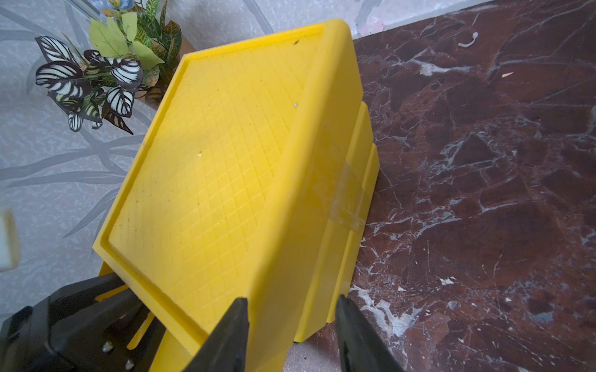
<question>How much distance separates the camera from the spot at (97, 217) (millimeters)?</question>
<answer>In camera coordinates, the spot at (97, 217) has a depth of 567 millimeters.</answer>
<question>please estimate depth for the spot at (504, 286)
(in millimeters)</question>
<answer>Looking through the camera, the spot at (504, 286) is about 222 millimeters away.</answer>
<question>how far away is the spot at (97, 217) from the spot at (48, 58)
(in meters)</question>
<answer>A string stretched from the spot at (48, 58) to the spot at (97, 217) would measure 0.363 meters.</answer>
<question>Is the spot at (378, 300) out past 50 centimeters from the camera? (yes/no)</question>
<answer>no</answer>
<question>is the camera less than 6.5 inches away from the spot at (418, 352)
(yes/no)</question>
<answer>no</answer>
